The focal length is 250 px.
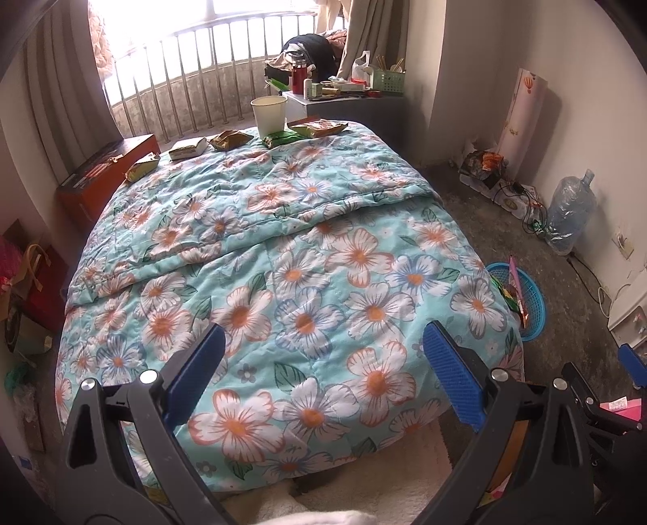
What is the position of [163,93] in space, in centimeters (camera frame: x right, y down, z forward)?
(-143.2, -144.1, 147.7)

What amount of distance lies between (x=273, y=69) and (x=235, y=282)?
1823 millimetres

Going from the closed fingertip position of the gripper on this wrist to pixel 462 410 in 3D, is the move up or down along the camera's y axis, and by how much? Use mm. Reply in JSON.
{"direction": "down", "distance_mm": 21}

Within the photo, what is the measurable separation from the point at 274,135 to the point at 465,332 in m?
0.458

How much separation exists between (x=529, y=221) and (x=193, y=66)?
272.0 cm

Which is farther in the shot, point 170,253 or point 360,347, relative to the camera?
point 170,253

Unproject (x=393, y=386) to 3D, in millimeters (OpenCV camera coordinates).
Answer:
(56, 108, 182)

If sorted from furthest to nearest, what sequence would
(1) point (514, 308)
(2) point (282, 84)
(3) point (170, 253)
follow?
(2) point (282, 84) → (1) point (514, 308) → (3) point (170, 253)

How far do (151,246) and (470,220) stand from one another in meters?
1.231

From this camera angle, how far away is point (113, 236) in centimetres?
29.6

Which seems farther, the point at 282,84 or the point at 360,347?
the point at 282,84

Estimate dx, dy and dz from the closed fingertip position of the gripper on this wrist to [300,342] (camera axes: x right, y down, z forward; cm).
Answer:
(-2.3, 4.2, 8.4)

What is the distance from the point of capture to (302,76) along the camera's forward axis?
101.7 centimetres

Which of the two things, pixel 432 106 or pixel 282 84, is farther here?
pixel 282 84

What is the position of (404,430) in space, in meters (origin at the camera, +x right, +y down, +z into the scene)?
(0.071, 0.158, 0.178)

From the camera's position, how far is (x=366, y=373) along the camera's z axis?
19.1 centimetres

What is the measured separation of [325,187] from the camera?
1.096ft

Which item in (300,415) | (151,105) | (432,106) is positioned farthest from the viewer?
(151,105)

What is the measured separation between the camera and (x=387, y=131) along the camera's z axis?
4.034 ft

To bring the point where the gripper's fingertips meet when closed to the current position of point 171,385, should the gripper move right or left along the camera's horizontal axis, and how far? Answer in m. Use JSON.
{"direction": "left", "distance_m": 0.051}

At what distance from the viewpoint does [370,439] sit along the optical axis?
0.170m

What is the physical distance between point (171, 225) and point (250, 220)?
118mm

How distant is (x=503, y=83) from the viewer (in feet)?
3.279

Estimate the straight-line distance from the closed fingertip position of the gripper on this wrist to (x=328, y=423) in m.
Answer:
0.101

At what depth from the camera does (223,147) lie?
16.75 inches

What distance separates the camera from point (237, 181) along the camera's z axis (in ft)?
1.197

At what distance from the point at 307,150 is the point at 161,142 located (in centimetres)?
225.9
